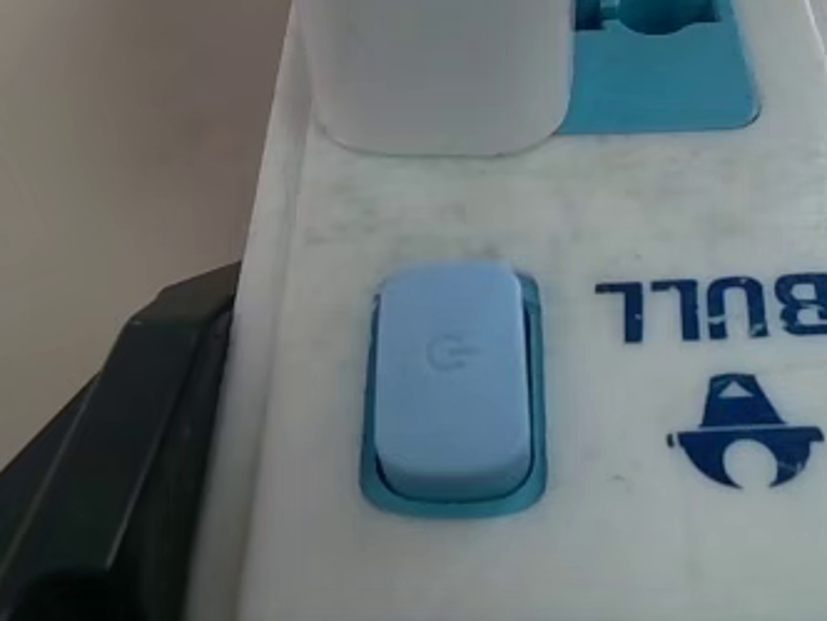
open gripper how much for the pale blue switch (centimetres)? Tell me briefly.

I'd put it at 1.1 cm.

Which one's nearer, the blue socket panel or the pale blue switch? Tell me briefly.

The pale blue switch is closer.

